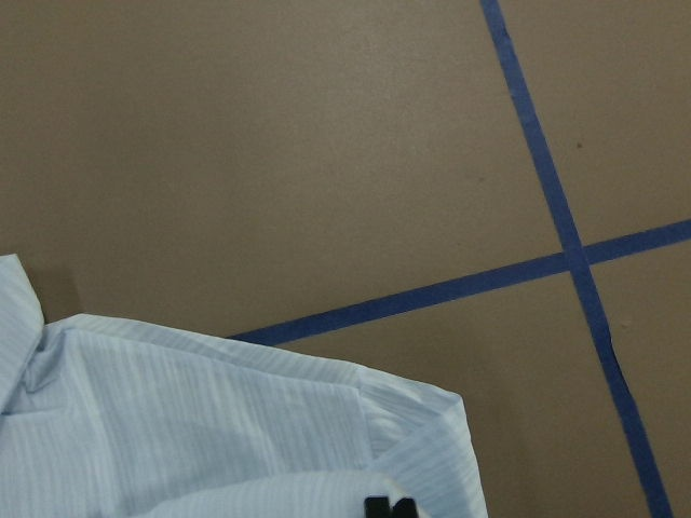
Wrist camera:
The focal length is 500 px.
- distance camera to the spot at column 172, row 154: 27 centimeters.
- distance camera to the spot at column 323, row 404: 24 centimeters.
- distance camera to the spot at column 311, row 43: 28 centimeters.
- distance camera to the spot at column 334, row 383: 24 centimeters.
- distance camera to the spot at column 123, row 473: 23 centimeters.
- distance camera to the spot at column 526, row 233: 25 centimeters.
